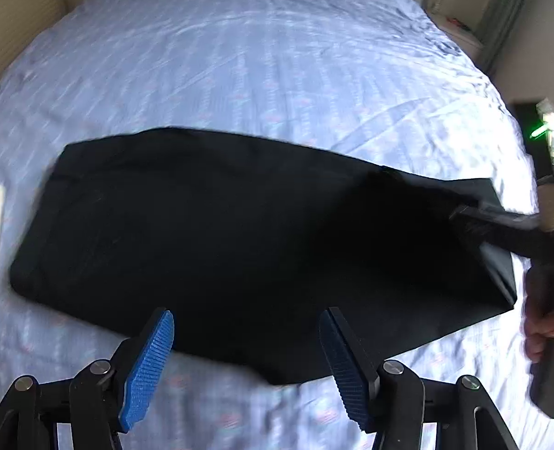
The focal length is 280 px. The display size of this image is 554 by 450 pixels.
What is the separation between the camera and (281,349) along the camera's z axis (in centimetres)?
25.5

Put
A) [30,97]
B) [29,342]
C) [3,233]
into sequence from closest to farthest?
[29,342] < [3,233] < [30,97]

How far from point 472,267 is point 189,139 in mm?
414

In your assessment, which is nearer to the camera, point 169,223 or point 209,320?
point 209,320

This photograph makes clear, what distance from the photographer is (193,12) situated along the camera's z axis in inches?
23.53

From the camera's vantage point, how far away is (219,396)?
0.796ft

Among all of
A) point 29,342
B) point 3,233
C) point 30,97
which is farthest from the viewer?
point 30,97

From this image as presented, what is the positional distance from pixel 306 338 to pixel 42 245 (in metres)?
0.313

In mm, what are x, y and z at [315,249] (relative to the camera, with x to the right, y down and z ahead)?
(42, 26, 305)

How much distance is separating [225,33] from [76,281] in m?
0.579

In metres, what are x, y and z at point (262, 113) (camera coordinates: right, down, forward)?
(-0.020, -0.168, 0.406)

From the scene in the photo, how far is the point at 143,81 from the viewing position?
1.403 feet

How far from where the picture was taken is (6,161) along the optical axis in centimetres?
33.0

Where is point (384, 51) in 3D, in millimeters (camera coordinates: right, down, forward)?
(283, -437, 586)

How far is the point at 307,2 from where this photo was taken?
707 mm

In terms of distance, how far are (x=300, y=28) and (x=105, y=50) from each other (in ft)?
1.558

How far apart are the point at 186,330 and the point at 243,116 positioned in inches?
11.94

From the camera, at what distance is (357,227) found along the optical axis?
1.064 ft

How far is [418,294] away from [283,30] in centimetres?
61.4

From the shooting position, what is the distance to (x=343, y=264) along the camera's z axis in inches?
11.77

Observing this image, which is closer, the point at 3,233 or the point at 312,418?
the point at 312,418

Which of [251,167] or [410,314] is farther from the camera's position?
[251,167]

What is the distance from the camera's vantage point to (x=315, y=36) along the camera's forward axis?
56.4 cm
